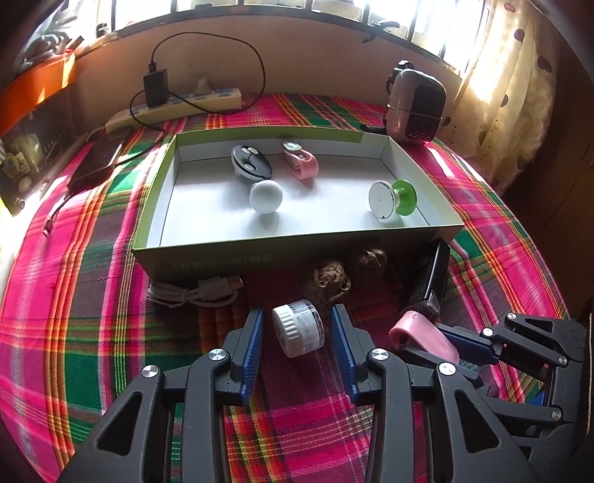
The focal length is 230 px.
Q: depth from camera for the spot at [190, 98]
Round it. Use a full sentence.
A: The depth of the spot at [190, 98] is 30 centimetres.
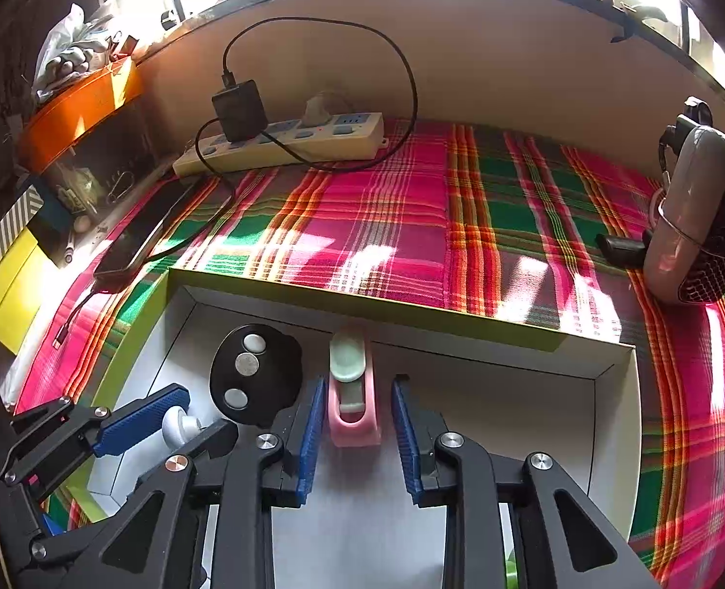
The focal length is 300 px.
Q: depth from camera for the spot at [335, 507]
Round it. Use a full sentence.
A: The depth of the spot at [335, 507] is 10 centimetres.
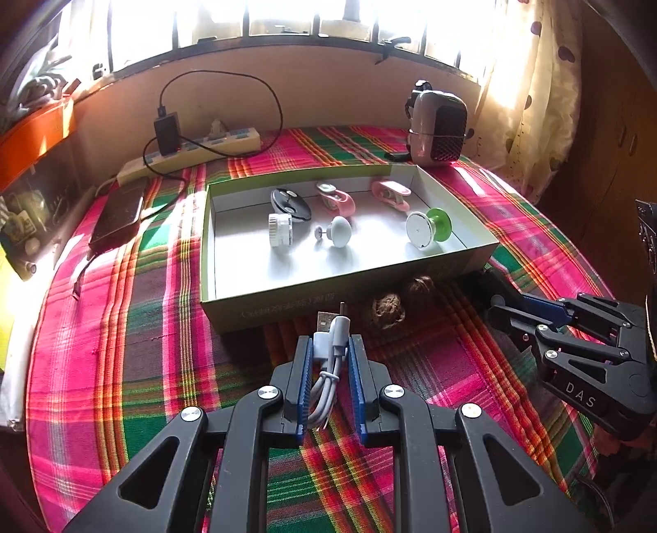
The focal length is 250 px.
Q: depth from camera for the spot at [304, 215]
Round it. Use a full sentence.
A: The depth of the spot at [304, 215] is 23 centimetres.
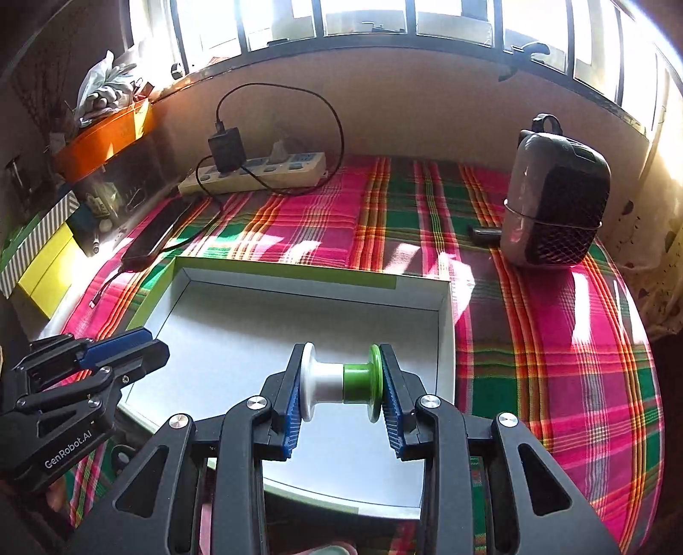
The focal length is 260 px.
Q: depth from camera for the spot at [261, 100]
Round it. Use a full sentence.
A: The depth of the spot at [261, 100] is 36 centimetres.
